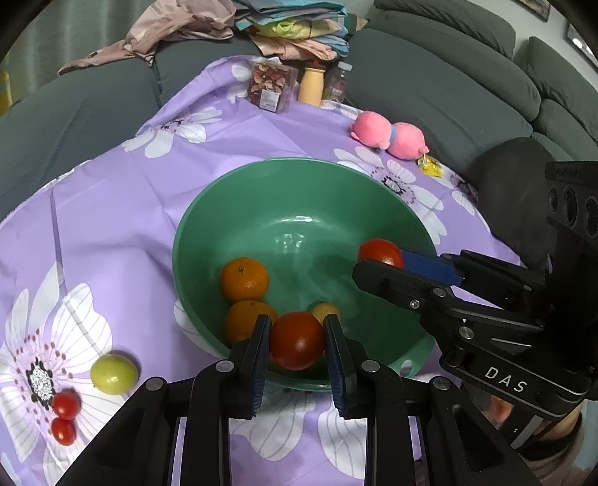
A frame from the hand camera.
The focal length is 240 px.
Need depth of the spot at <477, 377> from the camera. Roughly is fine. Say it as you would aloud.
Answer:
Two inches.
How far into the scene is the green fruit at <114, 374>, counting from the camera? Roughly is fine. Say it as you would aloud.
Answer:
Five inches.
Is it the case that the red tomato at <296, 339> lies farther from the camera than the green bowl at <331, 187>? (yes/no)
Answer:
No.
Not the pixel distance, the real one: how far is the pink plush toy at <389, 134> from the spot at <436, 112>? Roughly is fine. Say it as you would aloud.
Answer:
Eight inches.
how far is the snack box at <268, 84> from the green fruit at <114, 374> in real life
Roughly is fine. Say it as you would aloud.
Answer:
Twenty-three inches.
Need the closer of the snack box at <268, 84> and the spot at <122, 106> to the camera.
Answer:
The spot at <122, 106>.
